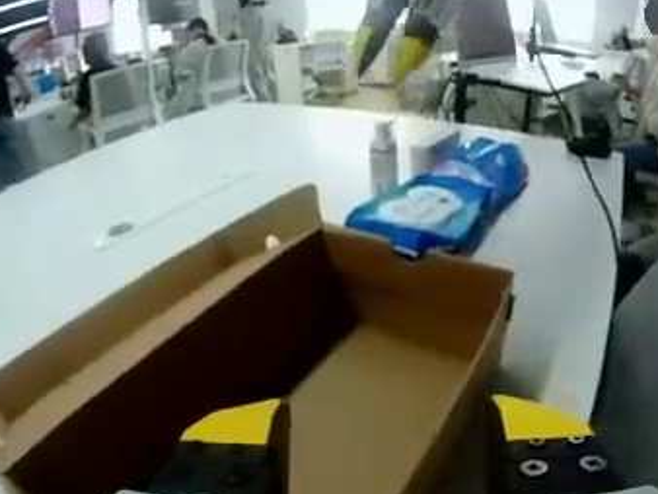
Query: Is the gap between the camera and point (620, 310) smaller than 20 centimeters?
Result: No.
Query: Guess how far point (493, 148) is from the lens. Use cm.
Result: 54.2
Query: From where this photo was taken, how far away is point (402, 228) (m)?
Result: 0.399
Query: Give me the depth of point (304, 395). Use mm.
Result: 287
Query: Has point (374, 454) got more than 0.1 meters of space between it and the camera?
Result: Yes.
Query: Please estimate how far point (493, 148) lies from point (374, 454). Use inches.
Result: 18.1
